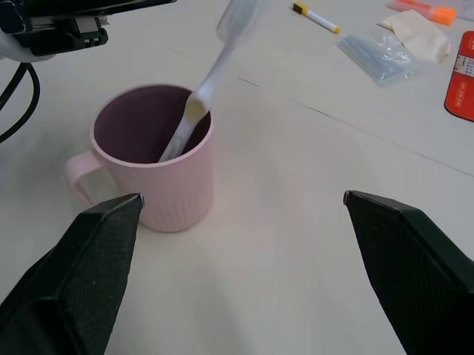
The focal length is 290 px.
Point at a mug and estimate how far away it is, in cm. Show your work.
Position in the image: (174, 195)
Edges: (93, 125), (212, 178)
Span in pixels = √((212 − 93)² + (178 − 125)²) = 130 px
Real span ≈ 9.1 cm
Distance from the camera = focal length × real span / span in pixels = 290 × 9.1 / 130 = 20.3 cm
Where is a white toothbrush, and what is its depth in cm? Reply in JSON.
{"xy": [194, 111], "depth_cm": 19.5}
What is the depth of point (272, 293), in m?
0.222
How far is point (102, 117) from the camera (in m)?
0.199
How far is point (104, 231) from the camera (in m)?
0.071
